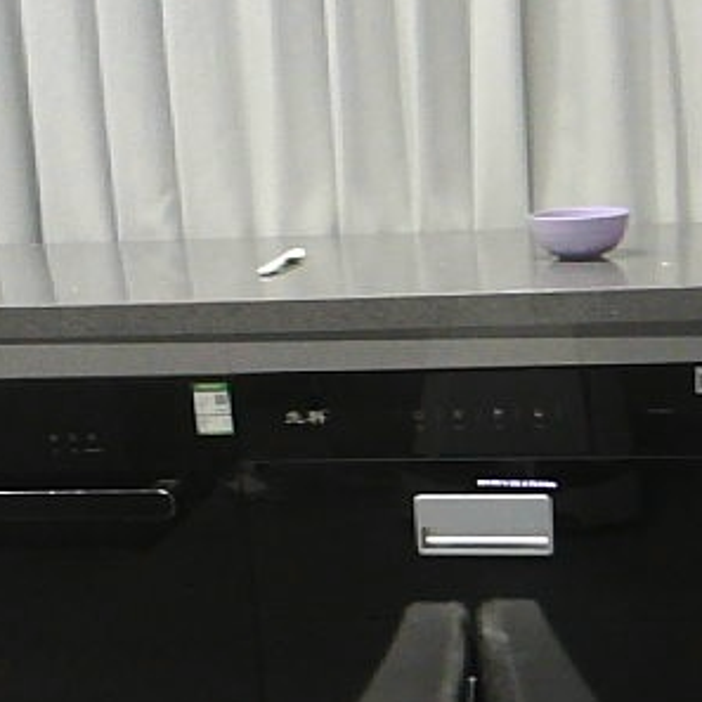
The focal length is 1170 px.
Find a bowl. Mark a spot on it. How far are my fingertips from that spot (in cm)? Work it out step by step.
Where the fingertips would meet: pixel (474, 685), depth ≈ 12.0 cm
Bowl: pixel (575, 232), depth ≈ 146.7 cm
Forward = object depth − fingertip depth = 146.7 − 12.0 = 134.7 cm
Right of the fingertips ≈ 12.9 cm
Down from the fingertips ≈ -23.3 cm
Distance = √(forward² + right² + down²) = √(134.7² + 12.9² + (-23.3)²) = 137.3 cm
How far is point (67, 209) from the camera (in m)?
2.032
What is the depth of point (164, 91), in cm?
195.9
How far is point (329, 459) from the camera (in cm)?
139.2
